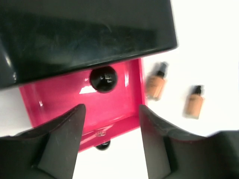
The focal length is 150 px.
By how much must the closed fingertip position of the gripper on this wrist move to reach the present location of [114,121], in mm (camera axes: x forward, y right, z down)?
(113, 1, 37)

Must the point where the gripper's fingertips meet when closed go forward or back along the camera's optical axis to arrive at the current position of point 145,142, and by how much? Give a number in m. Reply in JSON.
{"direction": "back", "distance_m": 0.036}

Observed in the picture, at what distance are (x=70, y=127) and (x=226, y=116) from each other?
590 millimetres

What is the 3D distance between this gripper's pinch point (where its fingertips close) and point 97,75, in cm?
3.5

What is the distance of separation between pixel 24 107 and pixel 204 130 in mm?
503

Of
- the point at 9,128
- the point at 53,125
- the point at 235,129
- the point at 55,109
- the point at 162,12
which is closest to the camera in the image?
the point at 53,125

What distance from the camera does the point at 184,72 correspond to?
1.359 feet

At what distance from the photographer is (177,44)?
159 millimetres

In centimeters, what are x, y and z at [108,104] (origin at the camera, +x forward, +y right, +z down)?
(25.7, -1.4, 2.3)

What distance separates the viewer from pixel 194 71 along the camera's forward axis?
0.430m

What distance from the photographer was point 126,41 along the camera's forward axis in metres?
0.130

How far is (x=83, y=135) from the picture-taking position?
23.9cm

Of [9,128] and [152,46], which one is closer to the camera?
[152,46]

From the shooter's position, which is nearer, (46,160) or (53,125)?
(46,160)

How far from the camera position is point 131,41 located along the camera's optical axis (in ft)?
0.434

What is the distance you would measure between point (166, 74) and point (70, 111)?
32.3 centimetres

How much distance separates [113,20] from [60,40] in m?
0.046

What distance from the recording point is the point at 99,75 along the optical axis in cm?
15.1

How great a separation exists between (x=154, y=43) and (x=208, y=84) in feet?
1.335

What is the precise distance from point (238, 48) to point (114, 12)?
588mm

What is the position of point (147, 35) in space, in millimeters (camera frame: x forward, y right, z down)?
(138, 29, -53)

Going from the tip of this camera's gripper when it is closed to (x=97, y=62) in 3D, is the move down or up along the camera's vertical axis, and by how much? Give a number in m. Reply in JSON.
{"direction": "up", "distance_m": 0.041}

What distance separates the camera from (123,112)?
0.887 feet

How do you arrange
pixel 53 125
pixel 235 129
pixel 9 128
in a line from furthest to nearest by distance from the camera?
pixel 235 129 → pixel 9 128 → pixel 53 125

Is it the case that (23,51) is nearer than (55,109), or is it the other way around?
(23,51)

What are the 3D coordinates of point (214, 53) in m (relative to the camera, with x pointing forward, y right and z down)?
(0.463, 0.312, -0.121)

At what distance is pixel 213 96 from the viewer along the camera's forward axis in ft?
1.553
